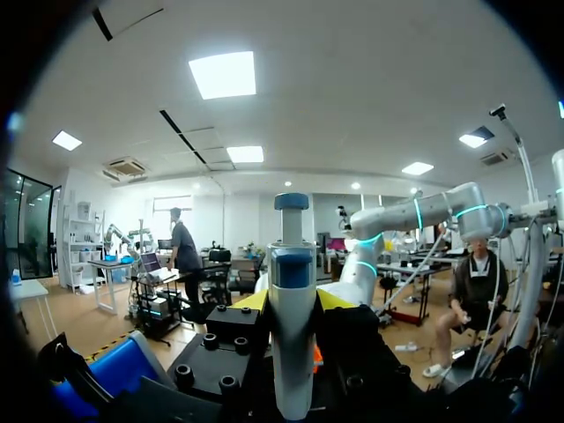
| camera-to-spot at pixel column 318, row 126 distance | 2.34 m |
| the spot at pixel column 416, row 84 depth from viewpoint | 1.22 m |
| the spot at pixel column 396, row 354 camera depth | 1.24 m |
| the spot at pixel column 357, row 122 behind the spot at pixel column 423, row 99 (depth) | 0.78 m |
